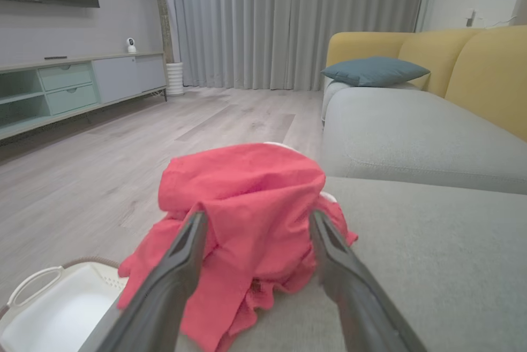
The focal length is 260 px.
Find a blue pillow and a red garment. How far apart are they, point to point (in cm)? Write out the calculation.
Blue pillow: at (376, 71), depth ≈ 152.1 cm
Red garment: at (254, 183), depth ≈ 25.5 cm
Offset across the image ≈ 101.1 cm
Depth offset = 152.1 - 25.5 = 126.6 cm
Straight-line distance = √(offset across the image² + depth offset²) = √(101.1² + 126.6²) = 162.0 cm
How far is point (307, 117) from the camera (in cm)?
229.4
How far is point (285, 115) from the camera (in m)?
2.36
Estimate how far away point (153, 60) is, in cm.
259.1
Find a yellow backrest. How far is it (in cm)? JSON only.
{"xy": [524, 83], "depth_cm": 81.6}
